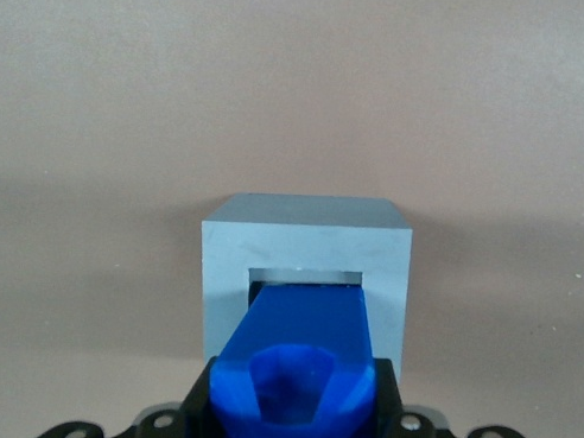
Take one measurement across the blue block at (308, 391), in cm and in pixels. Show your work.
True span ≈ 4.5 cm
Endpoints: (210, 391), (374, 391)
Span in pixels = 374 - 210 = 164 px
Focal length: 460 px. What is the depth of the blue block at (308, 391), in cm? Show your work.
Depth = focal length * true span / span in pixels = 460 * 4.5 / 164 = 12.6 cm
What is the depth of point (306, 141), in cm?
26.6
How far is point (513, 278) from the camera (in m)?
0.288
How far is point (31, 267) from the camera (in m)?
0.276
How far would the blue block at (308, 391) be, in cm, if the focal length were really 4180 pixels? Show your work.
Depth = focal length * true span / span in pixels = 4180 * 4.5 / 164 = 114.7 cm
